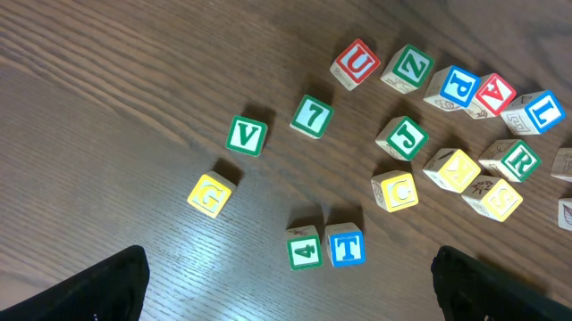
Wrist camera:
Question: If this image were a map with north pointing down, which of the yellow cube at (213, 190) or the B-sided cube at (354, 65) would lie further north?
Answer: The yellow cube.

Question: With x counting up from the image's left edge, would assigning the yellow cube at (213, 190)'s x to the B-sided cube at (354, 65) by mistake give an x that is too large or too small?
Answer: Too small.

Question: Tapping the B-sided cube at (354, 65) on its left side as the camera sees it: will that move the B-sided cube at (354, 65) away from the yellow cube at (213, 190)?
Answer: Yes.

Question: Taking image rows numbered from the top, is the row of the B-sided cube at (354, 65) minus the row of the yellow cube at (213, 190) positive or negative?
Answer: Negative.

